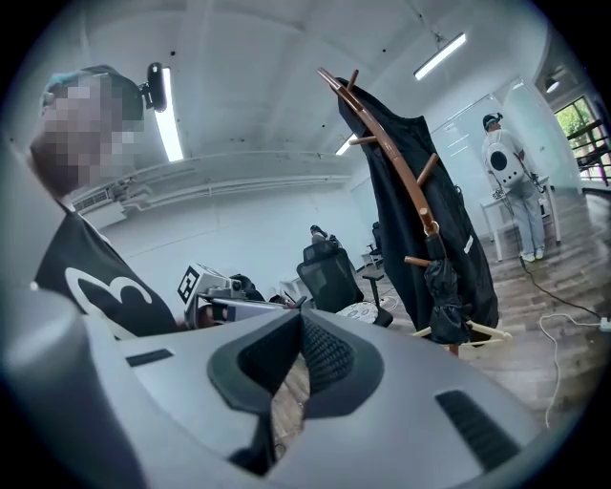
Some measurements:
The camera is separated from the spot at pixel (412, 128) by 30.5 cm.
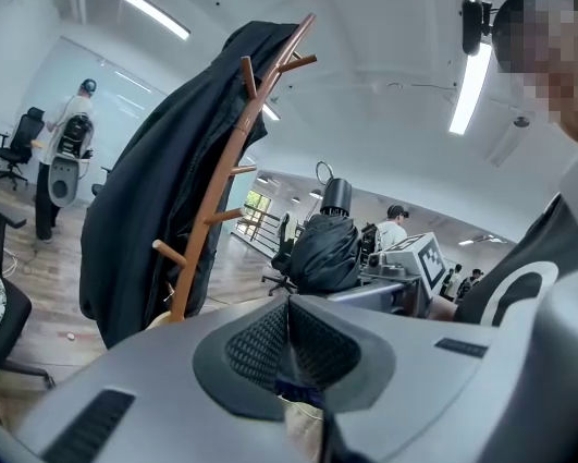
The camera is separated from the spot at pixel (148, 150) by 23.1 cm.
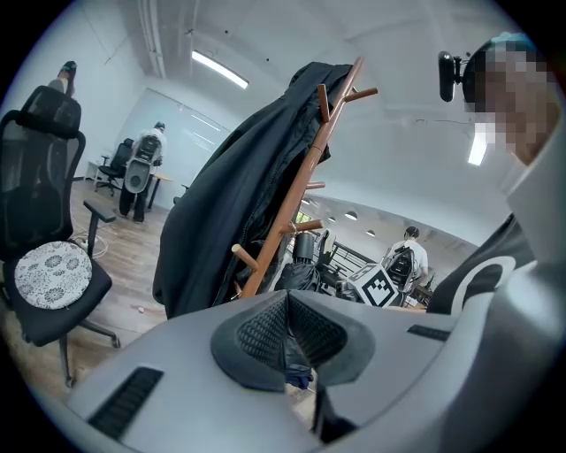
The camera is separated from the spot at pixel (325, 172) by 428.3 cm.
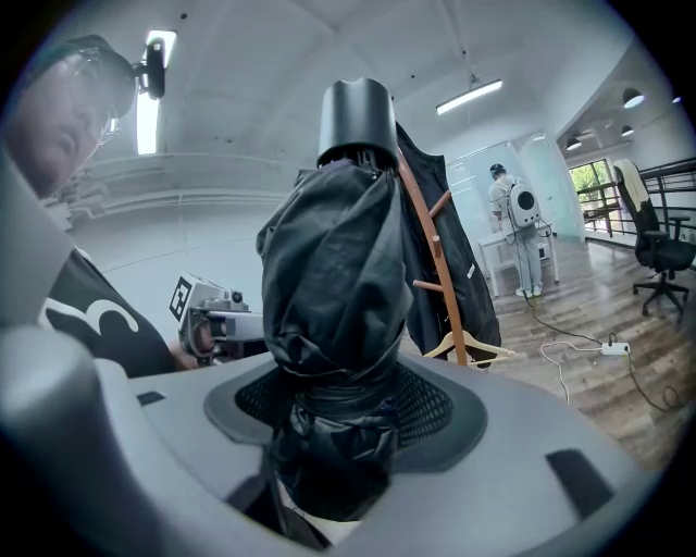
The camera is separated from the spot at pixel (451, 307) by 45.2 cm.
